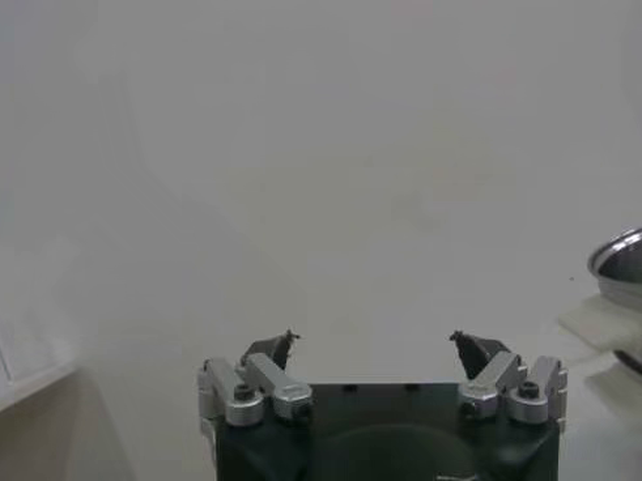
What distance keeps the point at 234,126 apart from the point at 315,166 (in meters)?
0.129

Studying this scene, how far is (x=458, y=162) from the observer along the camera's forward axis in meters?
0.617

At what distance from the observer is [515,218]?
0.623 meters

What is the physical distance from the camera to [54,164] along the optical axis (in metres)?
0.647

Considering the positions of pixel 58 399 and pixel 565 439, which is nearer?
pixel 565 439

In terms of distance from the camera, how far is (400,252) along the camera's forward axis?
2.096 feet

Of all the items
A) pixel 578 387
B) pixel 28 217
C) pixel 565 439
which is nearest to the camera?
pixel 565 439

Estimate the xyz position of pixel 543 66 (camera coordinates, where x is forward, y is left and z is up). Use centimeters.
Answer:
(59.1, -31.8, 24.9)

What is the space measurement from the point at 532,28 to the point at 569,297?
401 millimetres

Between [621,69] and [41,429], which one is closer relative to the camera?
[621,69]

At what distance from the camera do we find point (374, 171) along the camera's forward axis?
24.62 inches

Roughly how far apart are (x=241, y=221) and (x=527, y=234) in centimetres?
42.8

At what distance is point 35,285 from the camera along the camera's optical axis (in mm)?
671

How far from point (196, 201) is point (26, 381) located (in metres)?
0.344

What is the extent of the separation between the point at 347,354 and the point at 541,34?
547 millimetres

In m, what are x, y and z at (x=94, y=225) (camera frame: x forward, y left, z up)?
(0.655, 0.331, 0.022)

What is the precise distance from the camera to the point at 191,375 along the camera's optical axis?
679 millimetres

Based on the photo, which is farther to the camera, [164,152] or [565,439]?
[164,152]

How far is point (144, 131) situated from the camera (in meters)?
0.635

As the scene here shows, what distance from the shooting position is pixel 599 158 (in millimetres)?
604

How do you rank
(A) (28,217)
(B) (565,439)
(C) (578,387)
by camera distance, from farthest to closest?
(A) (28,217) → (C) (578,387) → (B) (565,439)

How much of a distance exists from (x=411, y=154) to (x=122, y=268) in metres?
0.460

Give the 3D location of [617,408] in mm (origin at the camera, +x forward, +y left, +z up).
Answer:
(284, -208, -118)
